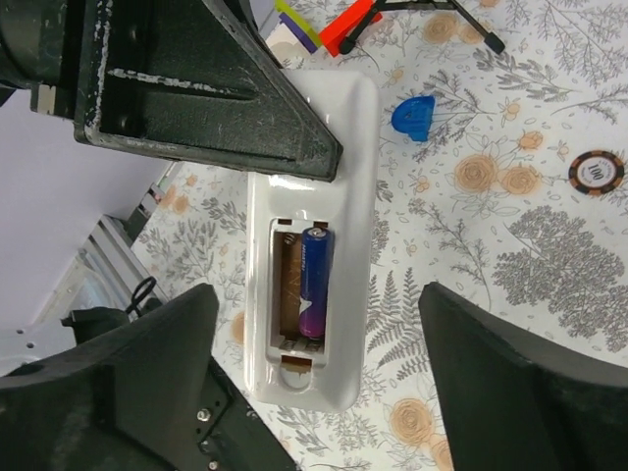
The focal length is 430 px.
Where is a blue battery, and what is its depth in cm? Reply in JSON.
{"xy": [317, 237], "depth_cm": 15.1}
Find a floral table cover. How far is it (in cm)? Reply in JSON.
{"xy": [598, 269], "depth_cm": 33.6}
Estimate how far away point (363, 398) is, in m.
0.41
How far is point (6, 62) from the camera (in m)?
0.17
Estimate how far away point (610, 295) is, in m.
0.33
